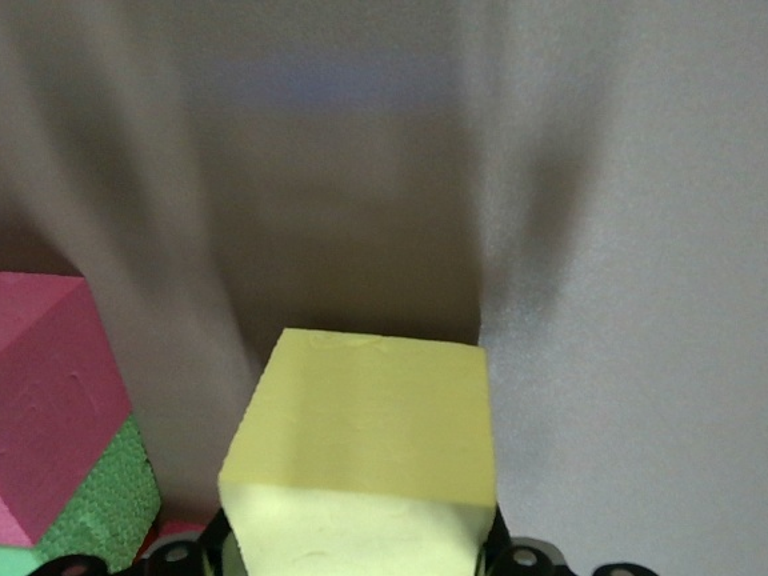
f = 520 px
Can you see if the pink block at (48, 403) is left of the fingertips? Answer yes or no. Yes.
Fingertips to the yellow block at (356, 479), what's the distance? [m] 0.057
